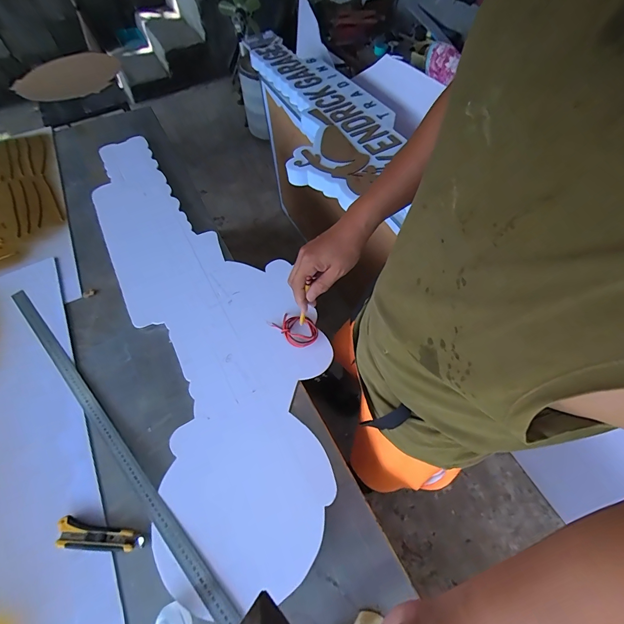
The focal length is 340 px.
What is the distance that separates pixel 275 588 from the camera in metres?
0.536

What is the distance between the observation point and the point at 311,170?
3.261 feet

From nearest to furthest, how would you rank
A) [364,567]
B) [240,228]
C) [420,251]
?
[420,251]
[364,567]
[240,228]

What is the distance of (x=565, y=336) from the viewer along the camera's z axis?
0.200m

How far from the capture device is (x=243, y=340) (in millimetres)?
754

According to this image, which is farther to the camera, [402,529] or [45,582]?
[402,529]

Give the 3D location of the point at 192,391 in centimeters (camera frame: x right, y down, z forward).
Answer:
(-24.4, 15.8, 69.9)

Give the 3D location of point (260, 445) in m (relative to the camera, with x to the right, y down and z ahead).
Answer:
(-0.098, 0.246, 0.649)

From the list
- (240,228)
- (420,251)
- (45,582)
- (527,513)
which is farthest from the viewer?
(240,228)

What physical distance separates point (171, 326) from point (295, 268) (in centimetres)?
41.7

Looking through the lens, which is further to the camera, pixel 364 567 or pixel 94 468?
pixel 364 567

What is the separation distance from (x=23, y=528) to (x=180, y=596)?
303 mm

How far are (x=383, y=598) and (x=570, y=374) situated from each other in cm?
73.1

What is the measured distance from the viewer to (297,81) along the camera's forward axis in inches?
51.72

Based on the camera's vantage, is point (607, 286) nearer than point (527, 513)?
Yes

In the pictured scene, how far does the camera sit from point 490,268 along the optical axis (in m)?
0.247

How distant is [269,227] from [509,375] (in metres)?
1.938

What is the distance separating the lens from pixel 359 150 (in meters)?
1.051

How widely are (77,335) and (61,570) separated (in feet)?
1.458

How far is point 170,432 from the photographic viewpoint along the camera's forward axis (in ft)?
2.150

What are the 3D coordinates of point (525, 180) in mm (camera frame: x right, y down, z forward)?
(129, -81, 208)

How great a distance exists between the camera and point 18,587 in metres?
0.544

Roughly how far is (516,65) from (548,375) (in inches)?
7.61
